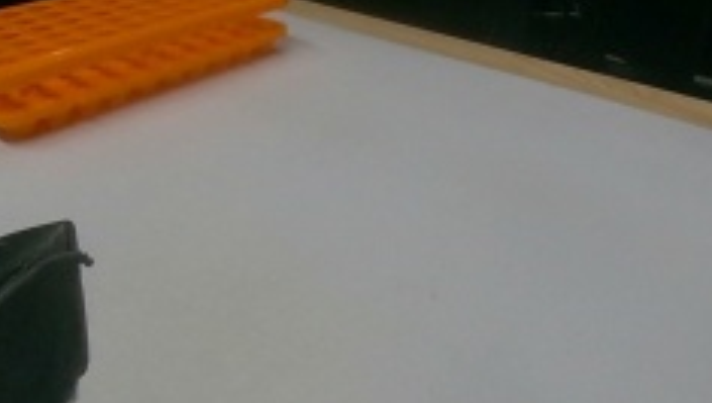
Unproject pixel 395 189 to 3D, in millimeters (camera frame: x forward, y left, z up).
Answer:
(351, -21, 6)

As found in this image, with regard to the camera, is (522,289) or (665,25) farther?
(665,25)

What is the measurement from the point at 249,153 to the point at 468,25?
1.365 meters

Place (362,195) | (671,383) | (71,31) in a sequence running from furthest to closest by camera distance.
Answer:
1. (71,31)
2. (362,195)
3. (671,383)

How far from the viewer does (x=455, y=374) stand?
240 millimetres

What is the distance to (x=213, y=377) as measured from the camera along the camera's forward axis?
0.237 metres

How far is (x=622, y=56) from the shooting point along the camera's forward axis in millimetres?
2011

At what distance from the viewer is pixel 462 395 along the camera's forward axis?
0.231 m

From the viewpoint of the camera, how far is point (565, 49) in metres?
1.933

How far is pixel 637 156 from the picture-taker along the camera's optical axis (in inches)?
15.03

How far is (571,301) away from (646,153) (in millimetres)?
154

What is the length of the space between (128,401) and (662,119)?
35.8 centimetres

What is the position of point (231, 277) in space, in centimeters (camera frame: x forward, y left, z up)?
(28.7, 5.5, -3.3)

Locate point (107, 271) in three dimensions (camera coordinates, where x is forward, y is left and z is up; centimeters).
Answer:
(28.9, 11.1, -3.1)

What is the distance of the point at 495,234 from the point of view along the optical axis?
31.5 centimetres

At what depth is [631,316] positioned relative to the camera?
26.7 cm

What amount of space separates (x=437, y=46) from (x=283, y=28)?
15.5 cm

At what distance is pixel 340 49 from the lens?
0.537 m

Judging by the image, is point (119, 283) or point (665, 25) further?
point (665, 25)

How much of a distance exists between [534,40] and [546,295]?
1.618 m

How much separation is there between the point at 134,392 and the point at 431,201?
17.5cm

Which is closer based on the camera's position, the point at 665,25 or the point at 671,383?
the point at 671,383

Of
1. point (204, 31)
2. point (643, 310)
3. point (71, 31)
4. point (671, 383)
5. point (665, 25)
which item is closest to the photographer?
point (671, 383)
